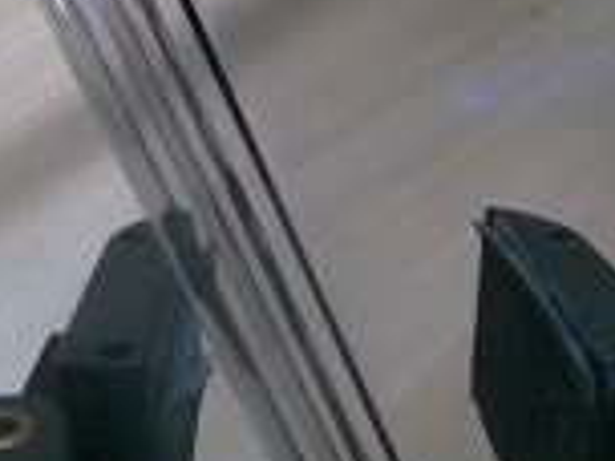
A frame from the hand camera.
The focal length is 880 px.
How far is the lid located at column 528, row 46 from where the picture was taken? Measure in mm.
Answer: 213
How far is the point at column 30, row 90 from where the picture was taken? Measure in mm.
Answer: 164
How far is the point at column 418, row 204 from where the picture was taken? Measure in mm.
Answer: 181
How far is the point at column 564, row 370 from where the picture was taken? Measure in mm.
Answer: 81
How far is the point at column 2, row 289 from where the picture was taken? Measure in mm.
Answer: 145
